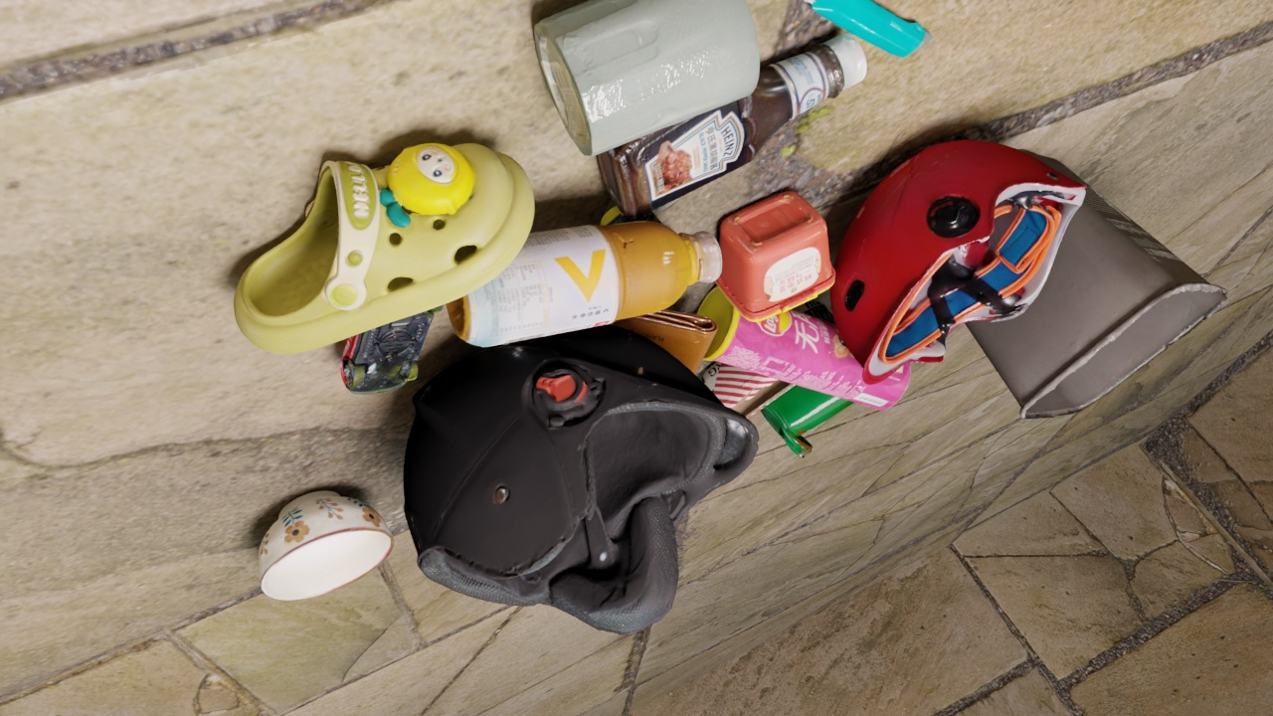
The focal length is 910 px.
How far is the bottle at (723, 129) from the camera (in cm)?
62.5
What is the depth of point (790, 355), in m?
0.835
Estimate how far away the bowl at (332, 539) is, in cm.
80.0
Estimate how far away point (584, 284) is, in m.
0.577
